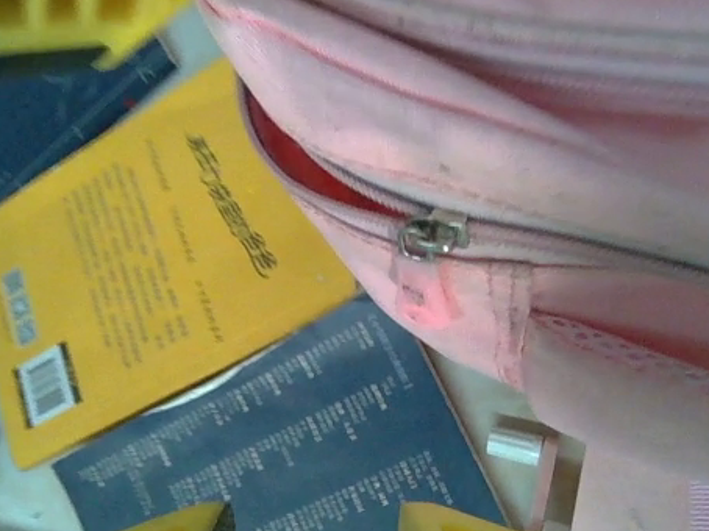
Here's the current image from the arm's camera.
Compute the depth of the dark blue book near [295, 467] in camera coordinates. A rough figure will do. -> About 26 cm.
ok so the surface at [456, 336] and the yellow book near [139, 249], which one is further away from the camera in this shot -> The yellow book near [139, 249].
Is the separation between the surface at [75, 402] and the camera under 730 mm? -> Yes.
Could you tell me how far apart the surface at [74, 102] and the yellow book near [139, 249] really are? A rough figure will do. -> About 11 cm.
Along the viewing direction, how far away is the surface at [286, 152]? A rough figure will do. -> About 16 cm.
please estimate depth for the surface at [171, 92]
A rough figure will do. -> About 32 cm.
